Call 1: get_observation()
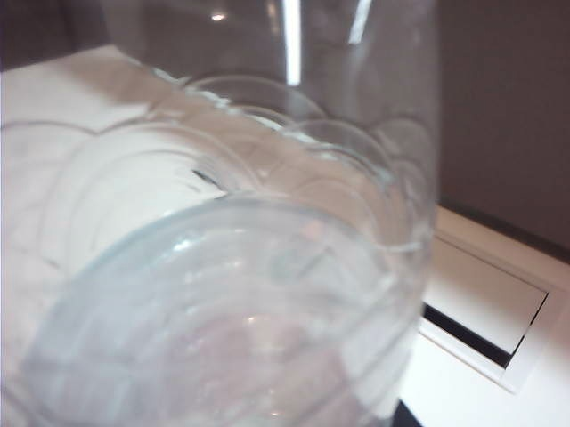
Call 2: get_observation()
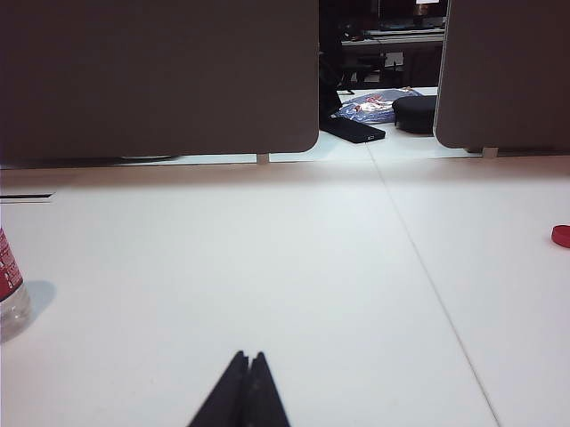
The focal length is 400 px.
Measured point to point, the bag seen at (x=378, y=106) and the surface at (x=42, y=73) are 71 cm apart.
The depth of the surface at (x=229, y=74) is 64 cm.
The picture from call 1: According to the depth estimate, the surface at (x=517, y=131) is 32 cm from the camera.
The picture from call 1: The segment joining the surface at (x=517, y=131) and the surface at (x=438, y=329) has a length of 17 cm.
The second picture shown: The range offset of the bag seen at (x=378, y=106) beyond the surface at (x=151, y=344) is 66 cm.
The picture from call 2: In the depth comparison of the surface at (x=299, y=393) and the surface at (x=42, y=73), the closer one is the surface at (x=299, y=393).
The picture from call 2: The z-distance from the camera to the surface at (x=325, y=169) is 69 cm.
